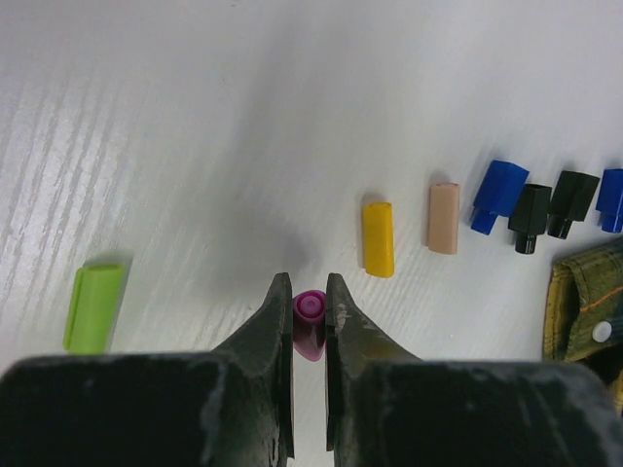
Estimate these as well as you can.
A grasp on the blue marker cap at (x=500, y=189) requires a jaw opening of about 0.6 inches.
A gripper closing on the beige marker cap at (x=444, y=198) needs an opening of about 0.5 inches.
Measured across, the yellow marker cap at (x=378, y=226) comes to 0.5 inches.
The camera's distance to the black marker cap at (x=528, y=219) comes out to 7.0 inches.
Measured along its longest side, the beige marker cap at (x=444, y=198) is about 1.2 inches.
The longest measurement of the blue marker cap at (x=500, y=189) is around 1.3 inches.
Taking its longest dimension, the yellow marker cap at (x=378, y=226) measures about 1.2 inches.
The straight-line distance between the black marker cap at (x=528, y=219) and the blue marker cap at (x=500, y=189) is 1.0 inches.
